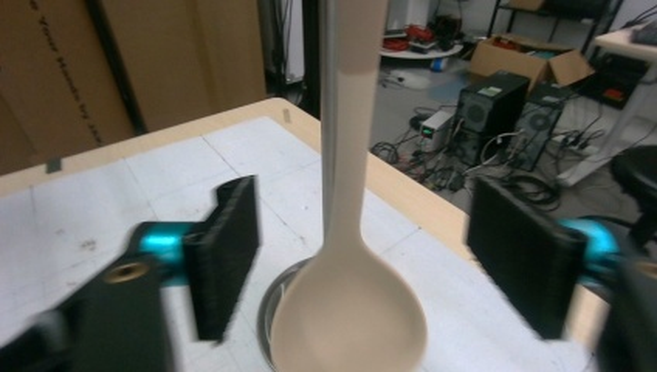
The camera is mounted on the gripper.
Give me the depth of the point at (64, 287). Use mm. 348
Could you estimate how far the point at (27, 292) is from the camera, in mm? 344
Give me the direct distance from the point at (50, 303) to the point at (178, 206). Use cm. 16.4
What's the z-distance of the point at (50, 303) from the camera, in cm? 33.4
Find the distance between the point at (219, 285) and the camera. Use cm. 7.2
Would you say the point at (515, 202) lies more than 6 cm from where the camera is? Yes.
